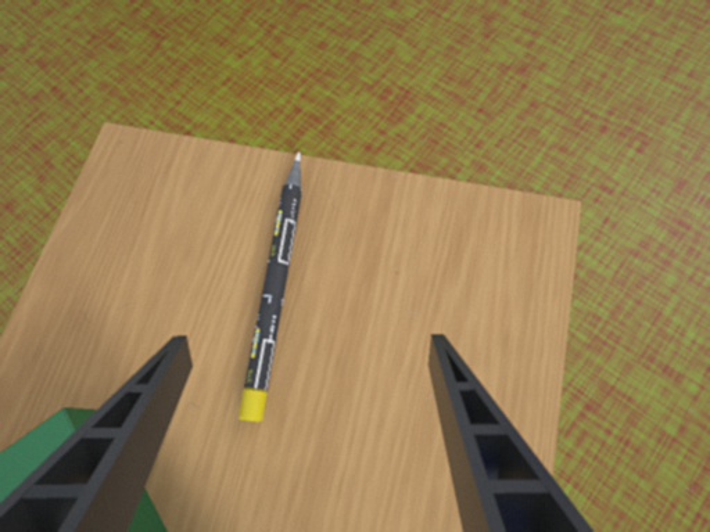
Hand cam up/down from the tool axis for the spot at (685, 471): down
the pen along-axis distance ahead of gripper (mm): 76
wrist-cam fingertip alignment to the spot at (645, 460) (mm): 122 to the right, 73 down
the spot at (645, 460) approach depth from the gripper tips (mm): 24
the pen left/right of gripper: left
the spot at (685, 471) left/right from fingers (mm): 136 to the right
